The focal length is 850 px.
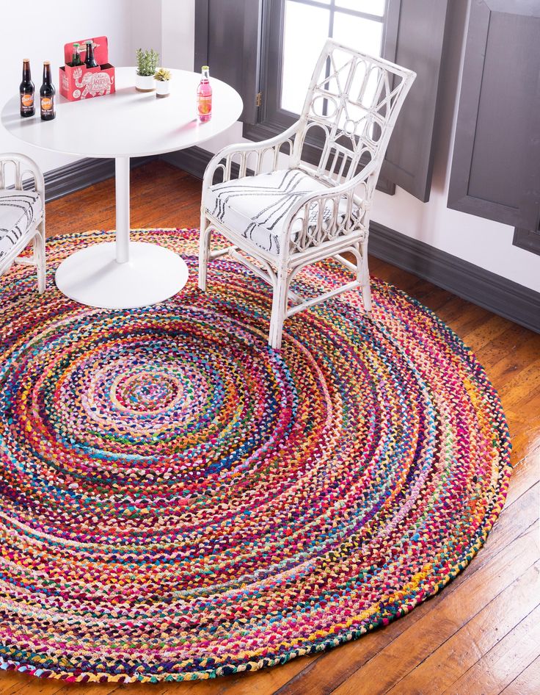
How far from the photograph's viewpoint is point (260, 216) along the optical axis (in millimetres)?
2928

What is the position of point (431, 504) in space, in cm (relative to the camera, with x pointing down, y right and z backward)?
(46, 47, -248)

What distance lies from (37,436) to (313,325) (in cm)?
111

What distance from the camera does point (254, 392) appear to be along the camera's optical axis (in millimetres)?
2857

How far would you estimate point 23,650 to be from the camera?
2035mm

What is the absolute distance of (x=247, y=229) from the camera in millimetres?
2945

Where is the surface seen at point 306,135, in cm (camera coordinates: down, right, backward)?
(-93, 16, -370)

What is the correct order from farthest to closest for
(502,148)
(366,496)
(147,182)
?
(147,182), (502,148), (366,496)

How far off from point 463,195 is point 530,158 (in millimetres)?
306

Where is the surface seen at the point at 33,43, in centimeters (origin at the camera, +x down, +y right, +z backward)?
(-130, -101, -362)

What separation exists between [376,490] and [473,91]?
144 centimetres

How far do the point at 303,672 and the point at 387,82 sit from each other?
6.44 ft

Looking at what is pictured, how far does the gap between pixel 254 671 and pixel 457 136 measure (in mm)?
1975

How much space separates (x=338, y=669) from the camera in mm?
2055

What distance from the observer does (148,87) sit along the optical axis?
316 centimetres

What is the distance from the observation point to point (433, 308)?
11.1ft

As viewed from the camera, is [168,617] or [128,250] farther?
[128,250]

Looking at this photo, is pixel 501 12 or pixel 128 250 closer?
pixel 501 12

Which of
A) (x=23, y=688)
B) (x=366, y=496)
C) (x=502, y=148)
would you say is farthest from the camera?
(x=502, y=148)

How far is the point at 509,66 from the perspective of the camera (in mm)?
2836

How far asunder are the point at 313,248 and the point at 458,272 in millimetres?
784

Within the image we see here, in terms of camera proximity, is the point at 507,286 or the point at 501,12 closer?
the point at 501,12

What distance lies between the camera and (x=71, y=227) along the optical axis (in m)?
3.77
